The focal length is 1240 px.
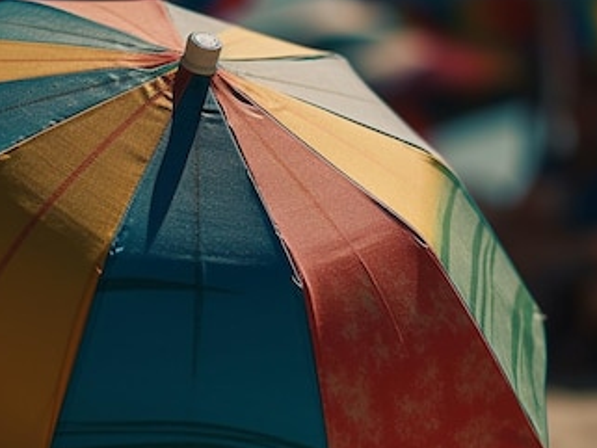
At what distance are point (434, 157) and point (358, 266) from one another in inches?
21.5

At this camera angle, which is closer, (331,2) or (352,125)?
(352,125)

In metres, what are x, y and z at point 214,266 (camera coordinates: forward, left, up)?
(2.29, 0.15, -0.08)

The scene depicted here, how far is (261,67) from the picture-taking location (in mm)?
2734

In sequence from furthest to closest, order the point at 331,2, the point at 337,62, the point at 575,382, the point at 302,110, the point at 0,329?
the point at 331,2 > the point at 575,382 > the point at 337,62 > the point at 302,110 > the point at 0,329

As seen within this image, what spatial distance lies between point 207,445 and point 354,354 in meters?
0.33

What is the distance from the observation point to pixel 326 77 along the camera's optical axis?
2905mm

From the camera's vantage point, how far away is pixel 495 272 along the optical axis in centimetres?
282

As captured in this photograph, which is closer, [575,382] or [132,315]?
[132,315]

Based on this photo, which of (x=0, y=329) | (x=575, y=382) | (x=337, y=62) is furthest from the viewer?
(x=575, y=382)

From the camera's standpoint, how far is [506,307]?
2.78 m

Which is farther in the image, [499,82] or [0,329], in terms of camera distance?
[499,82]

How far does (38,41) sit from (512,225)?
5798 mm

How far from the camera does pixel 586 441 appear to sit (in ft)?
15.8

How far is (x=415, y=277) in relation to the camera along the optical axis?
8.05 feet

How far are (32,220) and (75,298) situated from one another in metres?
0.17

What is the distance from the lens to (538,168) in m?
10.1

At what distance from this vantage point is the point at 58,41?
259 centimetres

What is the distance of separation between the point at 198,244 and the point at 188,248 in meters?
0.02

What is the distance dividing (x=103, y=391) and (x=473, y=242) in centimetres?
96

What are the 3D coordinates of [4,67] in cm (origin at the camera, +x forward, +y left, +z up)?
(250, 59, 31)

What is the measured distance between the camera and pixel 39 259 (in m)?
2.25

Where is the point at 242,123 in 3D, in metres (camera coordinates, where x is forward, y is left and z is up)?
(2.48, 0.11, 0.20)
